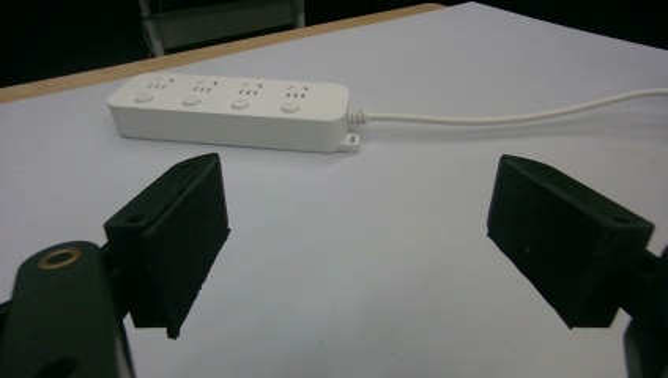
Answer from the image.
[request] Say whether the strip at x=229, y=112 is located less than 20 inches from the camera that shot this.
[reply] Yep.
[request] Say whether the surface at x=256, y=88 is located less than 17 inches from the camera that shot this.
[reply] Yep.
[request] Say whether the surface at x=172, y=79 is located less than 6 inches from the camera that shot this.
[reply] Nope.
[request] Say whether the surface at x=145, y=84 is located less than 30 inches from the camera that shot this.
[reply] Yep.
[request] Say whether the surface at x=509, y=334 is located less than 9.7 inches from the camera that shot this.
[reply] Yep.
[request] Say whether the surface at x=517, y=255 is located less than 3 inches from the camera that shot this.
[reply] Nope.
